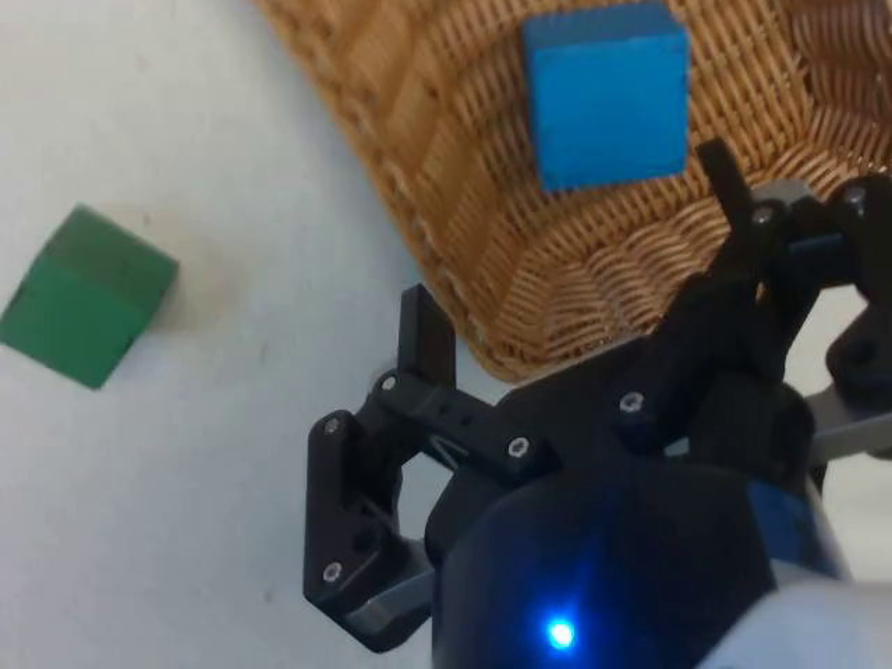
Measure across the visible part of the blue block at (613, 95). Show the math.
True span ≈ 5.4 cm
Endpoints: (527, 107), (690, 86)
Span in the image = √((690 − 527)² + (107 − 86)²) = 164 px
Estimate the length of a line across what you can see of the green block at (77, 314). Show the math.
True span ≈ 6.6 cm
Endpoints: (46, 366), (127, 233)
Span in the image = √((127 − 46)² + (366 − 233)²) = 156 px
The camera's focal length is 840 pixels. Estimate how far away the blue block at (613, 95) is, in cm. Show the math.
Depth = focal length × true span / span in the image = 840 × 5.4 / 164 = 27.7 cm
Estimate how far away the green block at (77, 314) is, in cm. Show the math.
Depth = focal length × true span / span in the image = 840 × 6.6 / 156 = 35.5 cm
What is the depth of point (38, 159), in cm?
36.1
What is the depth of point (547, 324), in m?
0.363
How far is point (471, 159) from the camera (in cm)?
34.7
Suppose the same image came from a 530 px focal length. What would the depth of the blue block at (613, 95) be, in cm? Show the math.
Depth = focal length × true span / span in the image = 530 × 5.4 / 164 = 17.5 cm
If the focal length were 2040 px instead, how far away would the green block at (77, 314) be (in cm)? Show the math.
Depth = focal length × true span / span in the image = 2040 × 6.6 / 156 = 86.3 cm
